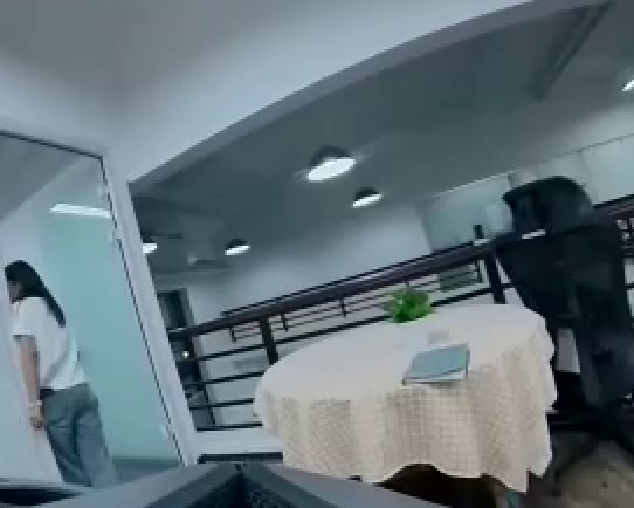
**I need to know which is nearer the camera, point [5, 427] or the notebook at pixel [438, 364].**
the notebook at pixel [438, 364]

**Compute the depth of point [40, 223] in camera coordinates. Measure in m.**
1.81 metres

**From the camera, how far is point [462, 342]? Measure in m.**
1.04 metres

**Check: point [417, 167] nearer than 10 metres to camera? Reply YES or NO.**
YES

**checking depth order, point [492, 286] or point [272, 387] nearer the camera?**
point [272, 387]

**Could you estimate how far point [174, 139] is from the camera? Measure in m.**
2.26 metres

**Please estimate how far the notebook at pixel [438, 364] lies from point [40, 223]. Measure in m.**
2.30 metres

